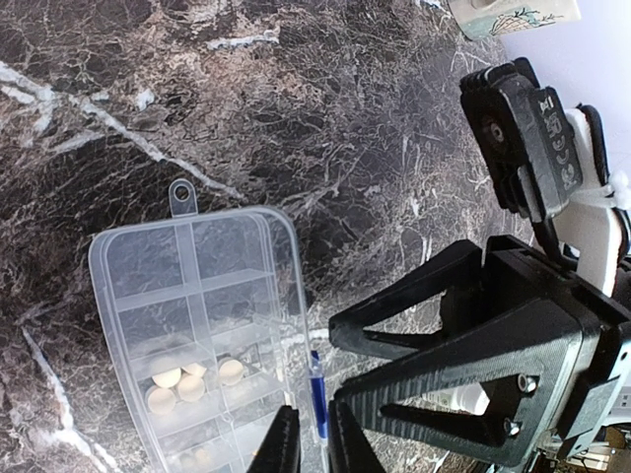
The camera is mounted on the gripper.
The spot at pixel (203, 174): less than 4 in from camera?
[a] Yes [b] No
[b] No

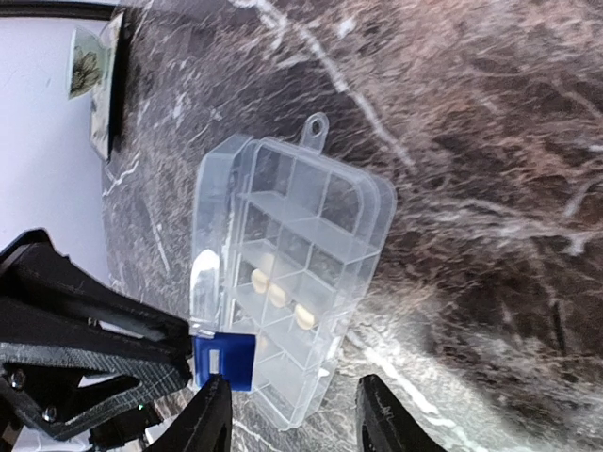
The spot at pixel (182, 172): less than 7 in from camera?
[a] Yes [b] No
[b] No

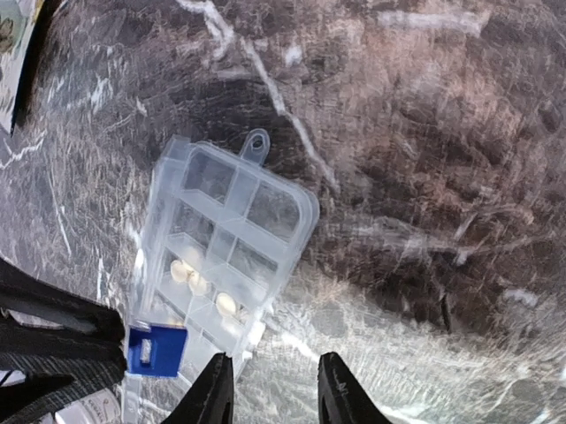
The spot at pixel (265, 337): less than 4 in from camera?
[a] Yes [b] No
[b] No

